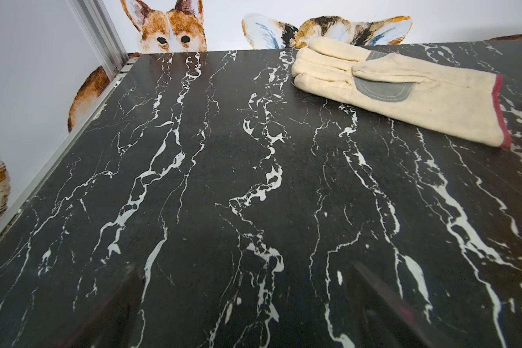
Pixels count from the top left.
Would a 8 cm advance of the TCP along its approach vector fall short of the cream work glove?
Answer:
yes
What is the two-direction offset between the gripper axis and the cream work glove? Roughly is fine.
Answer:
23 cm right, 3 cm up
